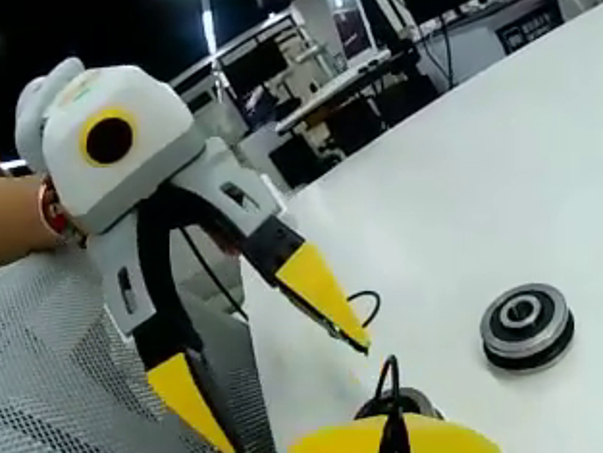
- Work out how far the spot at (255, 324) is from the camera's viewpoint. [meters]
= 0.365
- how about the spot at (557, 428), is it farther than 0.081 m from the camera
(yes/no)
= yes
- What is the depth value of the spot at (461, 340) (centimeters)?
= 19.5
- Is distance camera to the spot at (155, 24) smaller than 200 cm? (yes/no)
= no
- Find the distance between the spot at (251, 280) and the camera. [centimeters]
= 46.4
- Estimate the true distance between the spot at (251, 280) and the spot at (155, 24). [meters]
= 4.714
